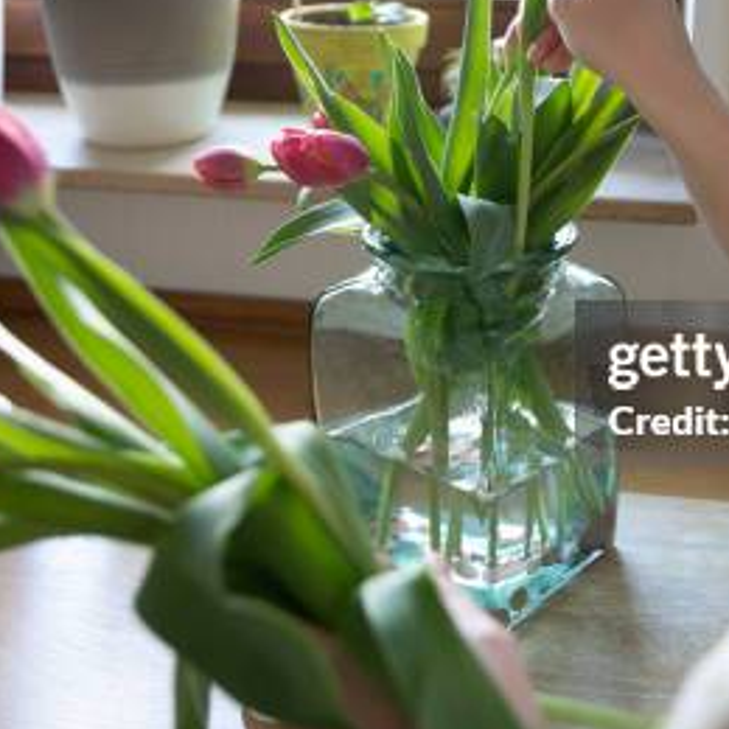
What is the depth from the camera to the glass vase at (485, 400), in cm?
54.2
